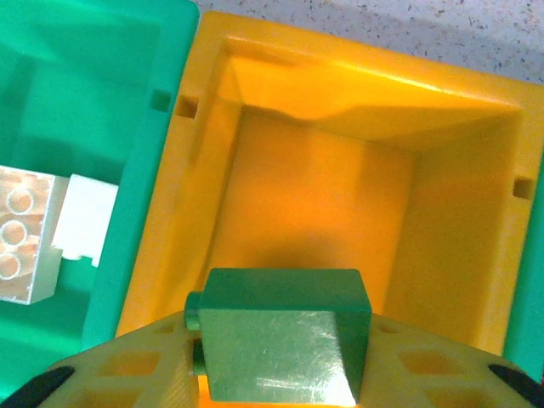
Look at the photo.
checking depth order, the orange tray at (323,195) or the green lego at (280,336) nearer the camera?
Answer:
The green lego
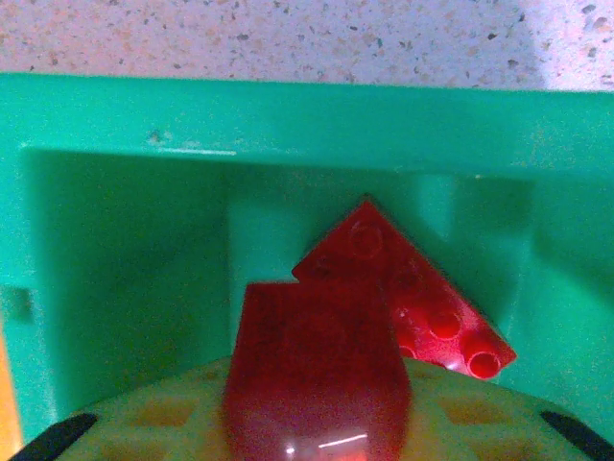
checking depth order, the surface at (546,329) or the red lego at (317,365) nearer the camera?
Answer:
The red lego at (317,365)
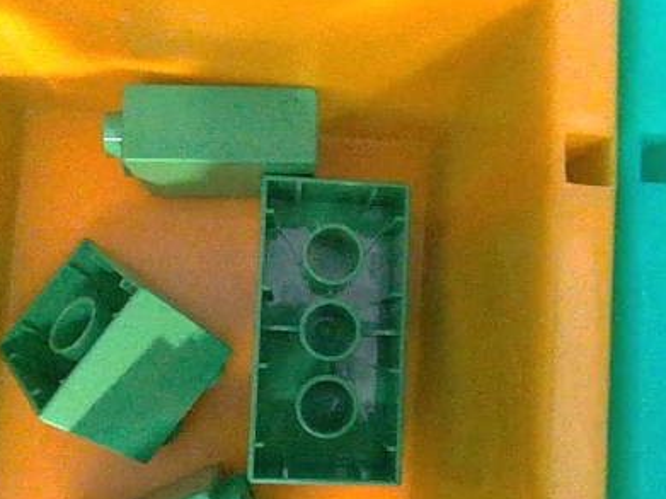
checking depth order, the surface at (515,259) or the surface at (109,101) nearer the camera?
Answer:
The surface at (515,259)
